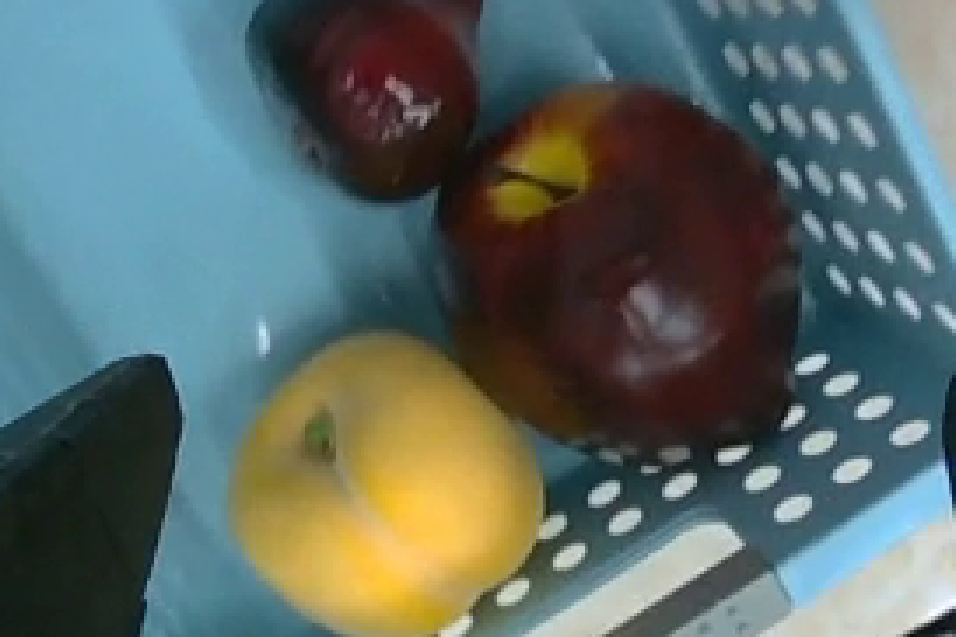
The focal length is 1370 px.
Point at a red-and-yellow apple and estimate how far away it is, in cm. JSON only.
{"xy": [618, 236], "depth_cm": 26.7}
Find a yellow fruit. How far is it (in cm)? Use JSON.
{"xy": [383, 505], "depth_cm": 27.1}
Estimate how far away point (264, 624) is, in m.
0.33
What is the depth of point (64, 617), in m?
0.12
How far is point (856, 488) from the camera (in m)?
0.28
